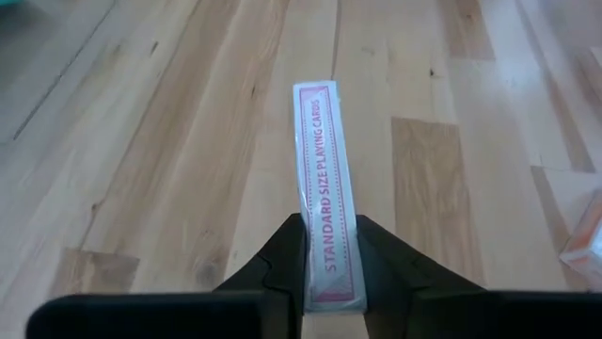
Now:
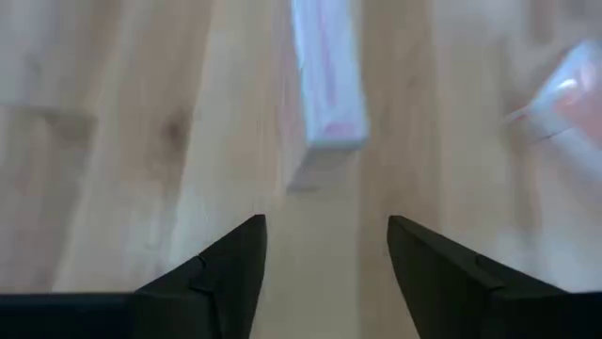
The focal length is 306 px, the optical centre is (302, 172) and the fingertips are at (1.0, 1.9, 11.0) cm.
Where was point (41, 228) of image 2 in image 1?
out of view
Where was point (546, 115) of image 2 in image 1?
[601, 265]
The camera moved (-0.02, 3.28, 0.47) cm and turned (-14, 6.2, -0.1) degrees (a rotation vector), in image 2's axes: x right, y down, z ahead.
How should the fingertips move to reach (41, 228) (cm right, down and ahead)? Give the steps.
In image 1: out of view, so can't triangulate
Estimated depth ≈ 12.9 cm
Right of the camera ≈ -11.2 cm
Down from the camera ≈ 2.4 cm
Offset = (right, down, depth) − fingertips = (-11.2, 2.4, 12.9) − (1.0, 1.9, 11.0) = (-12.2, 0.5, 1.9) cm
If I closed now, would that point be between the fingertips? no
